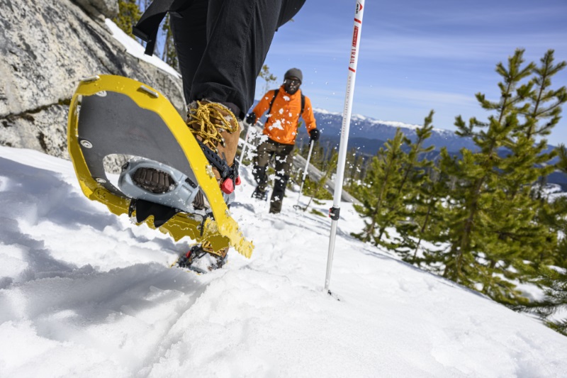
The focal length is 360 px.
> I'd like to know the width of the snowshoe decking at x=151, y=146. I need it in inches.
about 8.7 inches
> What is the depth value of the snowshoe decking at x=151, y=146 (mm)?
about 678 millimetres
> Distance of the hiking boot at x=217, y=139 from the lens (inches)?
about 28.8 inches
